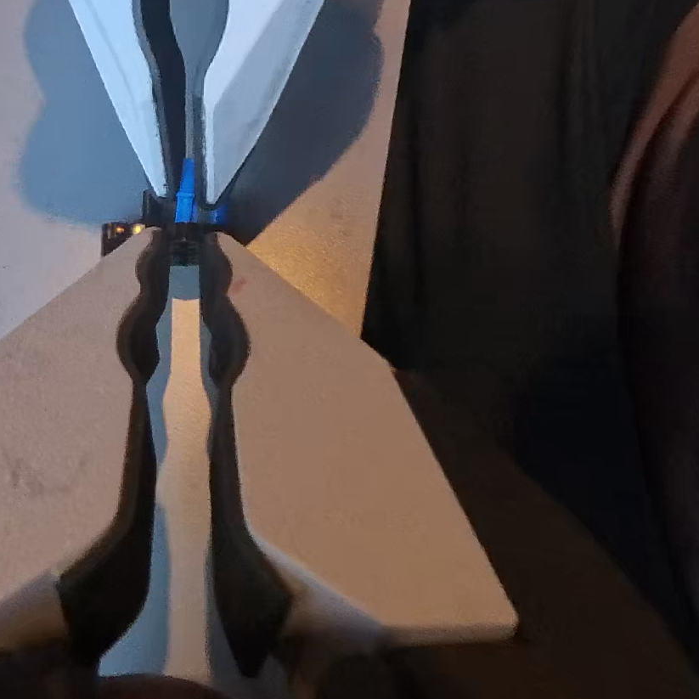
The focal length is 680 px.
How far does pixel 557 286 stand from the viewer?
0.268 meters

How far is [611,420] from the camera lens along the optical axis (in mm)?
260

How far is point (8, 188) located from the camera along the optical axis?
0.153 meters

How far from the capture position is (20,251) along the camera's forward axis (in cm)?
15.0

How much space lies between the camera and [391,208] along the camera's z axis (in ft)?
0.898

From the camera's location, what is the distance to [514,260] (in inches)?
10.62

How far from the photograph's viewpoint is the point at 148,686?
0.456ft

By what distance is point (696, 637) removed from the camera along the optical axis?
25.1cm

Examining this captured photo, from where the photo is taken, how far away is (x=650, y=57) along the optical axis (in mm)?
300
